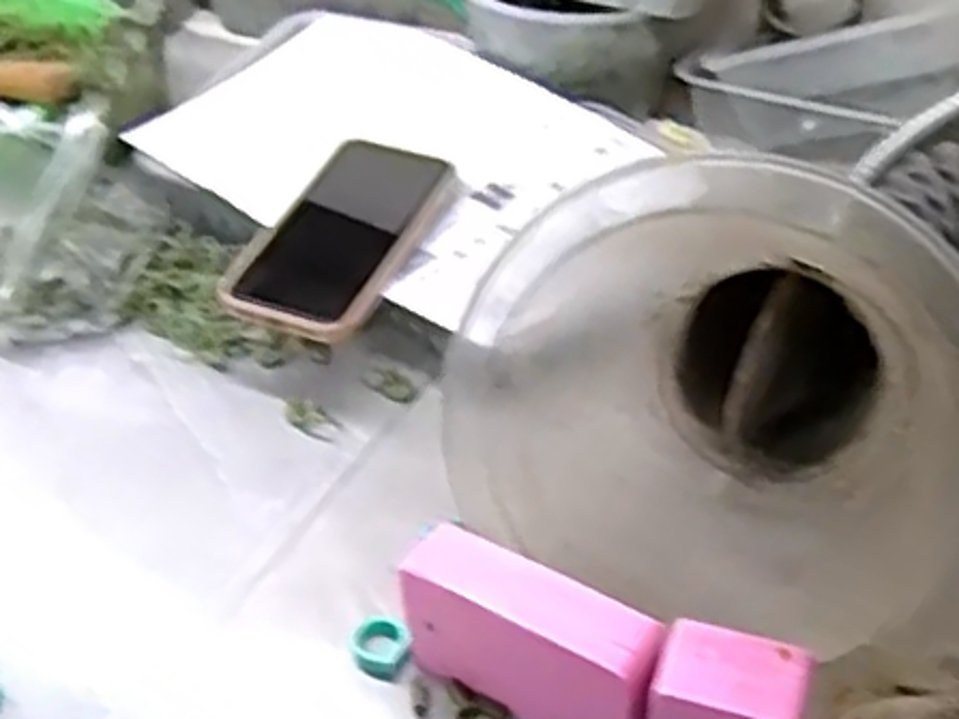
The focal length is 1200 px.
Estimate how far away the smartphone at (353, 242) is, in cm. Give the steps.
Edge pixels: (404, 150), (276, 327)
True span across the view: about 12.0 cm
Span in the image = sqrt((404 - 276)^2 + (327 - 150)^2) = 218 px
Distance from the camera = focal length * true span / span in the image = 1200 * 12.0 / 218 = 66.1 cm
